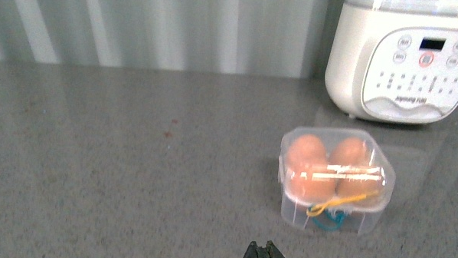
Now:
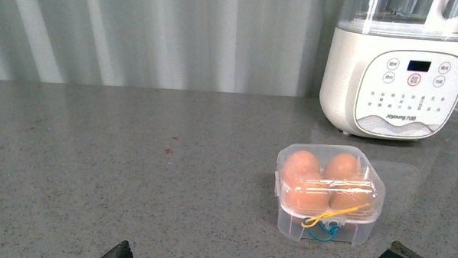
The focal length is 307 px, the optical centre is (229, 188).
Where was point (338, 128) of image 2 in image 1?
[344, 111]
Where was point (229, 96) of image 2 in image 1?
[230, 77]
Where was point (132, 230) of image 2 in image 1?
[129, 218]
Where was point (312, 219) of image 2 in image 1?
[318, 206]
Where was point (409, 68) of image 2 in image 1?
[421, 47]
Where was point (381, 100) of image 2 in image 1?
[390, 82]
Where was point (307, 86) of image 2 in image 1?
[312, 67]
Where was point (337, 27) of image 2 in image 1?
[345, 2]
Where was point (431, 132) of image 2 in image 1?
[442, 115]
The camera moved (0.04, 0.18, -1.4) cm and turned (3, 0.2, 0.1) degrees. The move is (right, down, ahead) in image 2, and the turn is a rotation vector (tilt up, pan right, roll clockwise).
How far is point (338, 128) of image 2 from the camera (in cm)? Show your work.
Same point in image 1: (344, 111)
Lens distortion: small
With the camera's turn undone = (344, 111) rotated by (-3, -0.2, -0.1) degrees = (341, 128)
Parallax in x = 341 - 338 = 3 px, too small to triangulate
Depth ≈ 56.1 cm
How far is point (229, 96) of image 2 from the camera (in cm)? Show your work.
Same point in image 1: (230, 77)
Lens distortion: small
With the camera's turn undone = (230, 77) rotated by (-3, -0.2, -0.1) degrees = (229, 95)
Parallax in y = 95 - 96 = -1 px, too small to triangulate
Depth ≈ 74.3 cm
